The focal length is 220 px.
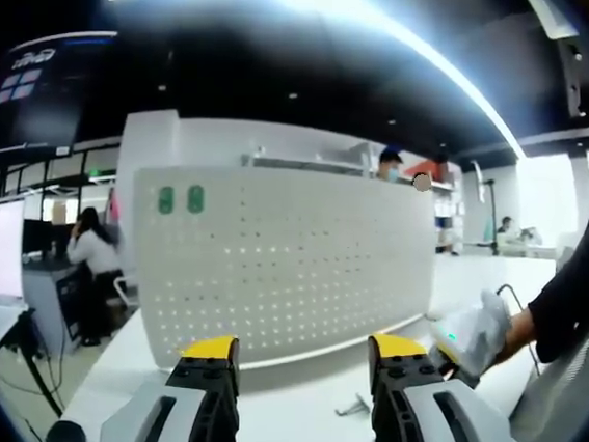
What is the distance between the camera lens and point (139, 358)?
0.308 m

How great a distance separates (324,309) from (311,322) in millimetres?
37

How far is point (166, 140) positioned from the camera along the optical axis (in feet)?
7.503

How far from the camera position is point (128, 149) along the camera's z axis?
2.073 meters

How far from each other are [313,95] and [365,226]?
255.4cm

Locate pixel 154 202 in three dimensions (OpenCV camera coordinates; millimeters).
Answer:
(-227, -33, 305)

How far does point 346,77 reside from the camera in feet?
7.004

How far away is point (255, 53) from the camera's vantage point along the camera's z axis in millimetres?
1739

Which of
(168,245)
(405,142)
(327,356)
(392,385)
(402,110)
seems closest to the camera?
(392,385)

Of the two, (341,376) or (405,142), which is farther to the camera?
(405,142)

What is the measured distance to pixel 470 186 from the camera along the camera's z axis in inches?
158.98

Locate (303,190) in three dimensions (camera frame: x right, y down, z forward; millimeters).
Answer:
(17, -56, 400)

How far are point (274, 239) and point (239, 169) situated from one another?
134 millimetres

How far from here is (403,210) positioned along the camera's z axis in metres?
0.497

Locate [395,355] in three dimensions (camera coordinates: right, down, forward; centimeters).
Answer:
(4.3, 5.7, 7.4)

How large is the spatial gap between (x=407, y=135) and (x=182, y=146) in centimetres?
350.4

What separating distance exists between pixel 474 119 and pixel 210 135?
419.7 centimetres

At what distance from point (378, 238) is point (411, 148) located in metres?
4.071

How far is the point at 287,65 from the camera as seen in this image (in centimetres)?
196.1

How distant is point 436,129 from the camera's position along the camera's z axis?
297.6 cm

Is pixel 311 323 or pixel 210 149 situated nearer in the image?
pixel 311 323

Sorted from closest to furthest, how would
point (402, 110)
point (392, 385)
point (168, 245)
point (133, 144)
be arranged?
point (392, 385)
point (168, 245)
point (133, 144)
point (402, 110)

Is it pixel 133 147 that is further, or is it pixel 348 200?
pixel 133 147
